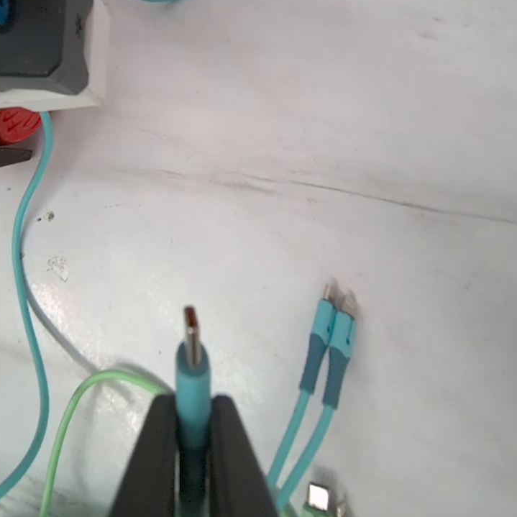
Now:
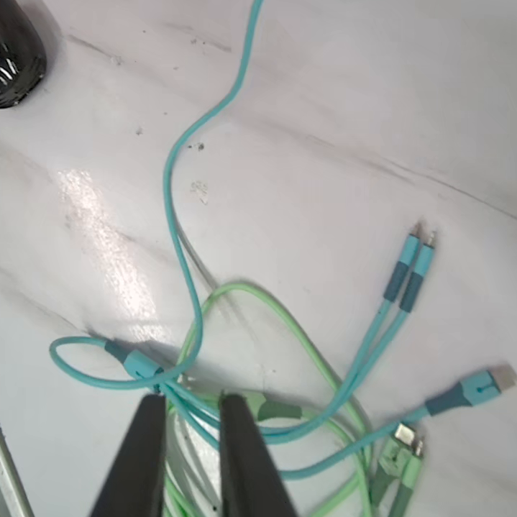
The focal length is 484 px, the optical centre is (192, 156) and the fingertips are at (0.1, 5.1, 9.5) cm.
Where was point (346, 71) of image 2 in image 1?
[183, 92]
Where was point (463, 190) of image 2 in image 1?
[333, 186]
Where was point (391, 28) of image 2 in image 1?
[220, 35]
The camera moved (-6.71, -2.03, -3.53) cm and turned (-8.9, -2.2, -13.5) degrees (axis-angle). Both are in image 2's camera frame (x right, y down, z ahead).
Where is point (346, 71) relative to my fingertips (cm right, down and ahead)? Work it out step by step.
Same point in image 1: (183, 92)
Lens distortion: small
With the camera's turn undone = (183, 92) rotated by (8.9, 2.2, 13.5) degrees = (226, 16)
Shift in x = 226 - 346 = -120 px
Pixels from centre = 226 - 192 = 34 px
Depth = (focal length * move right - pixels from centre * move ahead) / shift = (484 * (-6.71) - 34 * (-3.53)) / (-120) = (-3247.64 - (-120.02)) / (-120) = -3127.62 / (-120) = 26.1 cm
Right of the camera ~ 8.3 cm
Down from the camera ~ -4.3 cm
Offset = (right, down, depth) - fingertips = (8.3, -4.3, 26.1) - (0.1, 5.1, 9.5) = (8.2, -9.4, 16.6) cm
If I closed now, would that point be between the fingertips? no
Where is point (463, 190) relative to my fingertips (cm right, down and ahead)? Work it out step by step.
Same point in image 1: (333, 186)
Lens distortion: small
With the camera's turn undone = (333, 186) rotated by (8.9, 2.2, 13.5) degrees = (351, 146)
Shift in x = 351 - 463 = -112 px
Pixels from centre = 351 - 192 = 159 px
Depth = (focal length * move right - pixels from centre * move ahead) / shift = (484 * (-6.71) - 159 * (-3.53)) / (-112) = (-3247.64 - (-561.27)) / (-112) = -2686.37 / (-112) = 24.0 cm
Right of the camera = (x - centre x) * depth / focal length = (463 - 192) * 24.0 / 484 = 13.4 cm
Down from the camera = (y - centre y) * depth / focal length = (190 - 156) * 24.0 / 484 = 1.7 cm
Offset = (right, down, depth) - fingertips = (13.4, 1.7, 24.0) - (0.1, 5.1, 9.5) = (13.3, -3.4, 14.5) cm
If I closed now, would that point be between the fingertips? no
